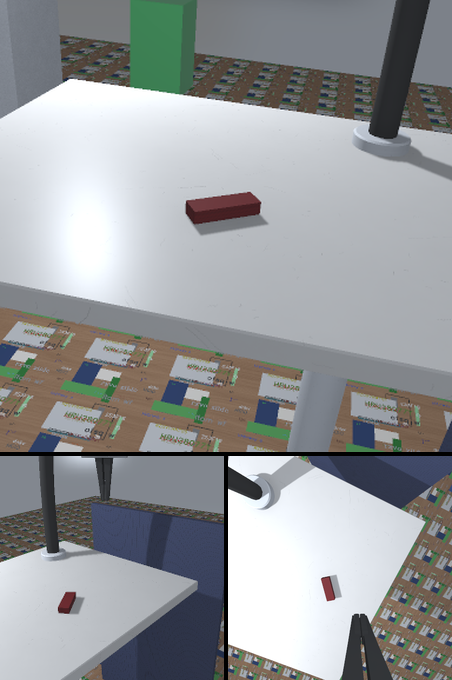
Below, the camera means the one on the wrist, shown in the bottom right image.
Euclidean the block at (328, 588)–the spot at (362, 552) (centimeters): 17.0
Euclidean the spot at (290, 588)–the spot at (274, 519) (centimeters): 23.2
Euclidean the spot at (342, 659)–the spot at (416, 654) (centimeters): 153.9
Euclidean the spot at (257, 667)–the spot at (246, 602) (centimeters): 189.2
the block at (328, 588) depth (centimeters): 41.8
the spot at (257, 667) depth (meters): 1.742
